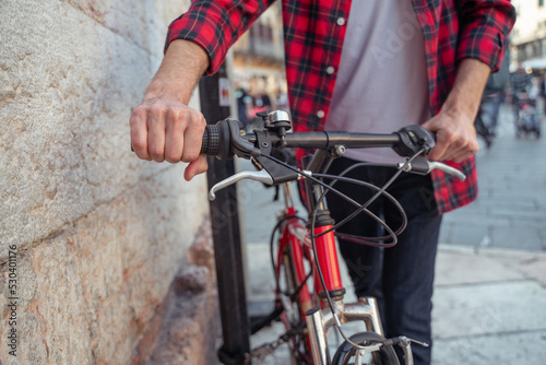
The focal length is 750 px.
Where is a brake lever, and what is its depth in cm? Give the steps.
Position in the image: (430, 165)
Opposite edges: (400, 163), (465, 175)
Size in the image = √((465 - 400)² + (175 - 163)²) = 66 px
True size ≈ 12.0 cm
Depth = focal length · true size / size in the image = 750 · 12.0 / 66 = 136.4 cm
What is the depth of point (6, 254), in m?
1.12
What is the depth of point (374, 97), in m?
1.67
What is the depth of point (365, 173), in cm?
170.5
